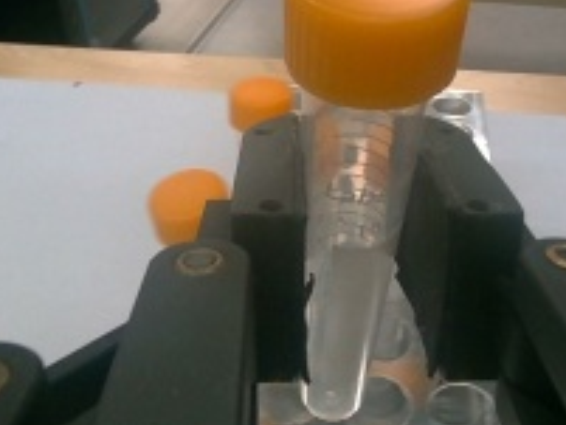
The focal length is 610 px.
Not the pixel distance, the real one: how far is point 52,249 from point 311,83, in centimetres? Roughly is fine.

30 cm

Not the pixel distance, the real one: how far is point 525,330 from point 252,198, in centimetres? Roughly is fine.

4 cm

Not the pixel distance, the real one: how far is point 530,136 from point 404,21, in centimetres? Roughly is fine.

37 cm

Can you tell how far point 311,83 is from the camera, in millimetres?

69 mm

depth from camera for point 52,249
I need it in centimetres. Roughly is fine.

34 cm

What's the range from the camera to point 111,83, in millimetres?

521 mm

